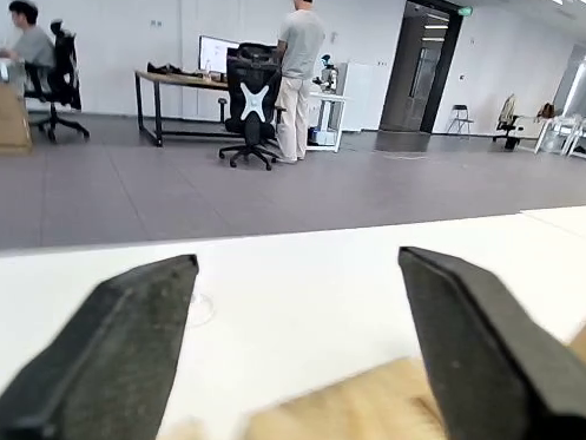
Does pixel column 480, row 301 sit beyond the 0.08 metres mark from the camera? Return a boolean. false
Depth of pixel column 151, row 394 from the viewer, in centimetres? 6.9
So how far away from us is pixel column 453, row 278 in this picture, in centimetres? 7.0
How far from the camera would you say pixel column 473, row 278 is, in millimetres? 69
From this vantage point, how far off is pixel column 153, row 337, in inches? 2.8
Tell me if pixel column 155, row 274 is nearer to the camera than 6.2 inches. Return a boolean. true
